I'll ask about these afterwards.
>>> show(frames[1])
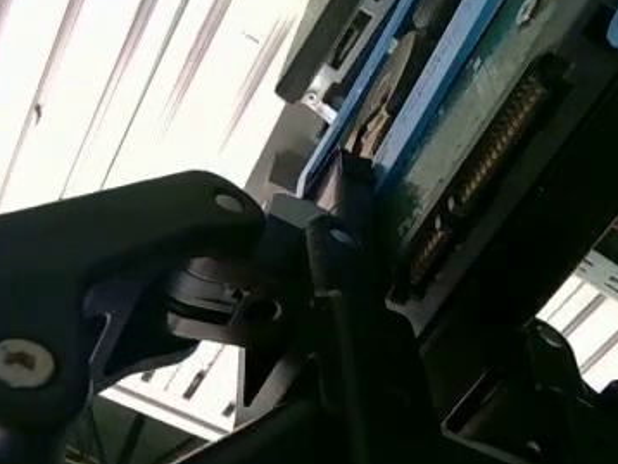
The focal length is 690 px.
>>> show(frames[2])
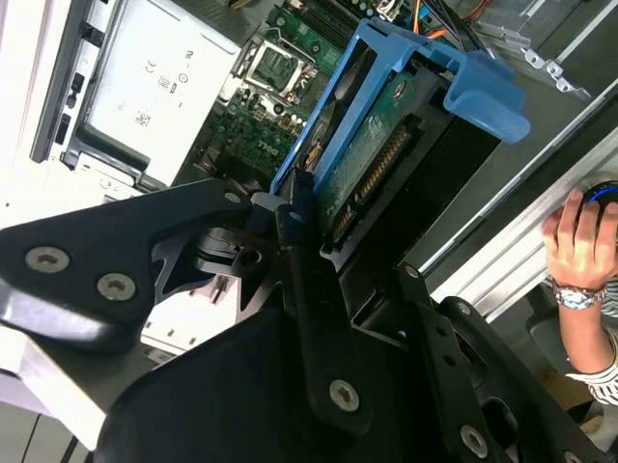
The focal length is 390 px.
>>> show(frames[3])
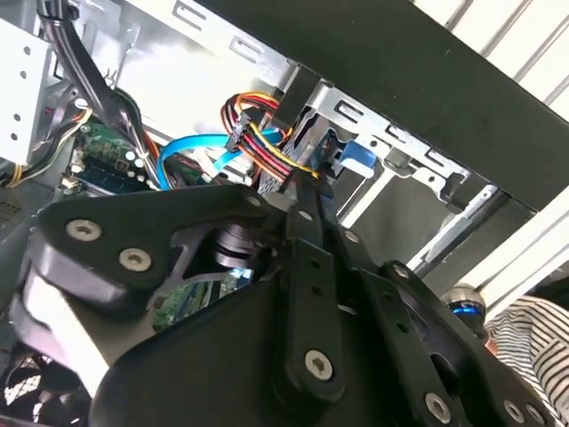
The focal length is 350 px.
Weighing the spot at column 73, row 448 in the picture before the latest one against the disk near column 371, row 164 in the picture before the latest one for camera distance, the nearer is the disk near column 371, row 164 in the picture before the latest one.
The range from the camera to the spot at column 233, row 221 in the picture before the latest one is 11 cm.
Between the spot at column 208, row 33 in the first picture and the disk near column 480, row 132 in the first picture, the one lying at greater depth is the spot at column 208, row 33 in the first picture.
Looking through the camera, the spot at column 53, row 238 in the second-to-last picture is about 7 cm away.
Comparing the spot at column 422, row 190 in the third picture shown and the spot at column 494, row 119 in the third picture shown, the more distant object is the spot at column 422, row 190 in the third picture shown.
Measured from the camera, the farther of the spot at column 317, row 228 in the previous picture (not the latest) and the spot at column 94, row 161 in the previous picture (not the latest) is the spot at column 94, row 161 in the previous picture (not the latest).
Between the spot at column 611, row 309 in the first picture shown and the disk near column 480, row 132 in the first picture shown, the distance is 48 cm.
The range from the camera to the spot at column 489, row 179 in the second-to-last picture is 35 cm.
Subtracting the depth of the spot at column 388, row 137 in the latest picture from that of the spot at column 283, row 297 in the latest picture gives -7 cm.
